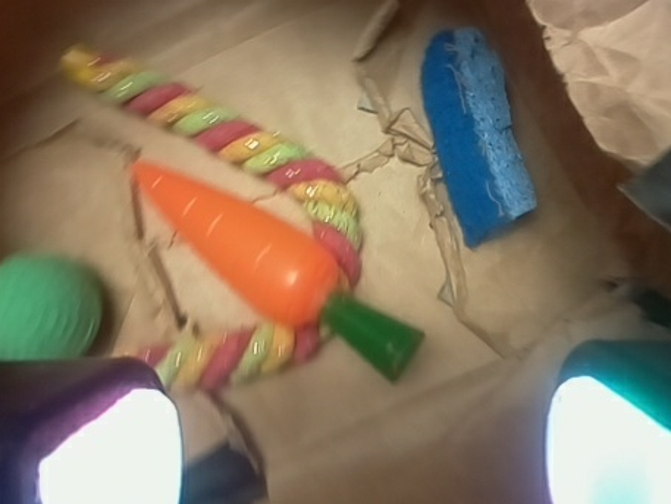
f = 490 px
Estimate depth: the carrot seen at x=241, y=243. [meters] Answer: 0.170 m
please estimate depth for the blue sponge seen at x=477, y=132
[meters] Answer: 0.160 m
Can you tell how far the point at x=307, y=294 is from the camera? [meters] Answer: 0.162 m
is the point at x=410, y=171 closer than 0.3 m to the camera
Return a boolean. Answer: true
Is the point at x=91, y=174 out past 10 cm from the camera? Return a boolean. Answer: true
